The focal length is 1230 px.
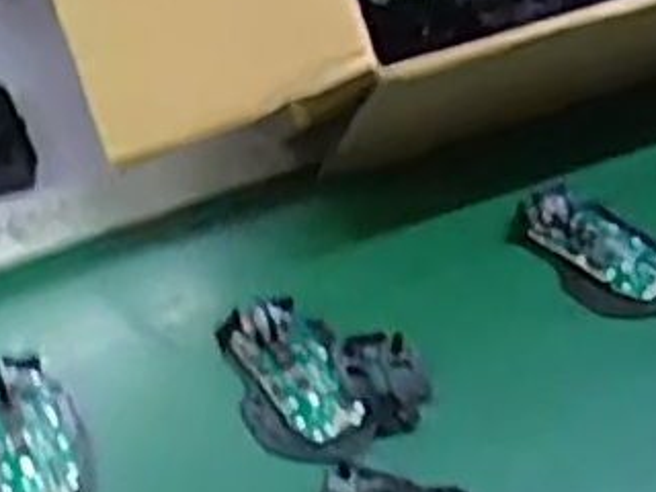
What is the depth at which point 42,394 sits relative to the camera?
702 millimetres

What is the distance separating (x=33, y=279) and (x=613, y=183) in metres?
0.388

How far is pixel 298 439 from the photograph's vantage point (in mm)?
701

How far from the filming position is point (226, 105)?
715 millimetres

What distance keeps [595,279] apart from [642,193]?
0.265 feet

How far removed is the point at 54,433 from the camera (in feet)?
2.260

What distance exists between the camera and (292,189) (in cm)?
81.4

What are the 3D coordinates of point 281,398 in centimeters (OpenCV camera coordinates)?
(-2.7, 8.8, 71.2)

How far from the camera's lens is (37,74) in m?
0.960

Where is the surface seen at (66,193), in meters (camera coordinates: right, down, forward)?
(-0.173, -0.035, 0.804)

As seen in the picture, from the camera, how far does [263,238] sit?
80.2cm

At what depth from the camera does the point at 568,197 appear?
81.3 cm

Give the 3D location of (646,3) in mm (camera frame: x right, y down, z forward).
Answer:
(186, -143, 728)

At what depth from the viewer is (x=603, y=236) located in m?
0.798

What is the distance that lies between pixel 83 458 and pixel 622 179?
1.308ft

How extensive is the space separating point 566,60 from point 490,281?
14.9 cm
